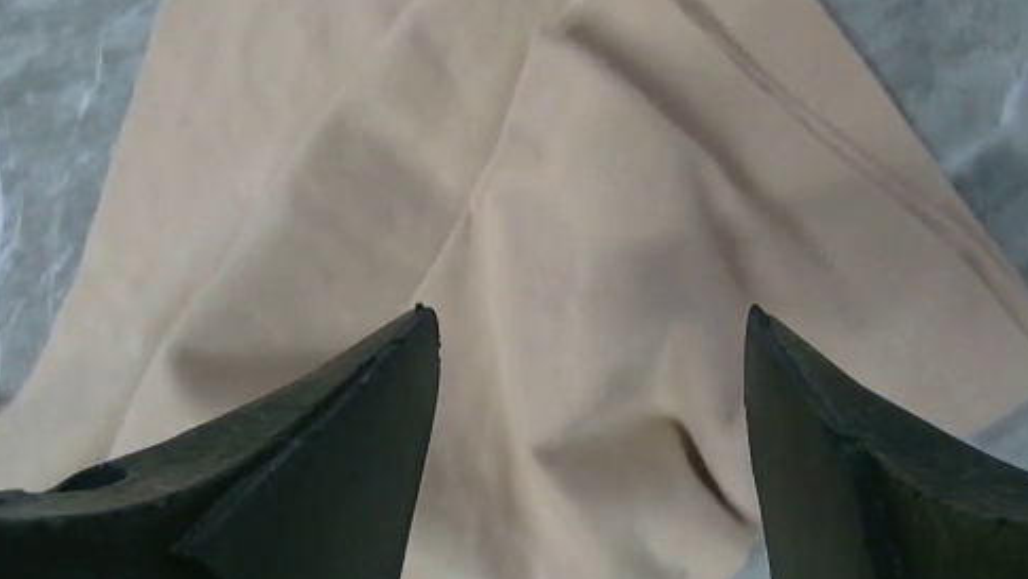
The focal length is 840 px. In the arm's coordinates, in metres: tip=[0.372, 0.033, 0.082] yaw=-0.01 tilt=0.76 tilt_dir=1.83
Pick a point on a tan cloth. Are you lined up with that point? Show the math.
Tan cloth: at (611, 138)
Going straight down, the gripper lands at: (660, 265)
Error right in the image ≈ -0.014 m
Error up in the image ≈ 0.031 m
Image right, in the arm's axes = (cos(yaw), sin(yaw)) = (cos(-0.01), sin(-0.01)) = (1.000, -0.010)
Image up, in the arm's axes = (-sin(yaw), cos(yaw)) = (0.010, 1.000)
Move = error right × image right + error up × image up = -0.014 × (1.000, -0.010) + 0.031 × (0.010, 1.000) = (-0.014, 0.031) m
New position = tip + move = (0.372, 0.033) + (-0.014, 0.031) = (0.358, 0.064) m
Length of the move = √((-0.014)² + 0.031²) = 0.034 m
Lined up (within 0.02 m)? 0.034 ≥ 0.02, so no
